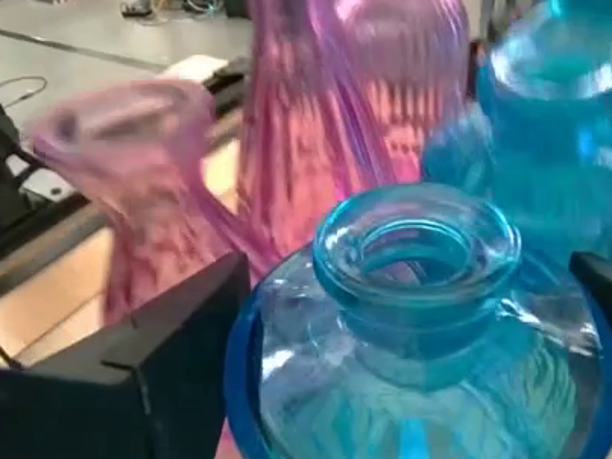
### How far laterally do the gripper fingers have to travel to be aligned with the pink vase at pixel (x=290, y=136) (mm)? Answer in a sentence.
Lining my fingers up with the pink vase at pixel (x=290, y=136) takes a sideways move of 36 mm to the left.

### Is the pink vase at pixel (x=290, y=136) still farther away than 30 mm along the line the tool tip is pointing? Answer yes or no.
yes

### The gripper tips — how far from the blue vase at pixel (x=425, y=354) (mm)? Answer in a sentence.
The gap between the jaw tips and the blue vase at pixel (x=425, y=354) is about 34 mm.

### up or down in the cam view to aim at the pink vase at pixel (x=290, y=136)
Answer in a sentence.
In image space, the end effector points at the pink vase at pixel (x=290, y=136) after moving up.

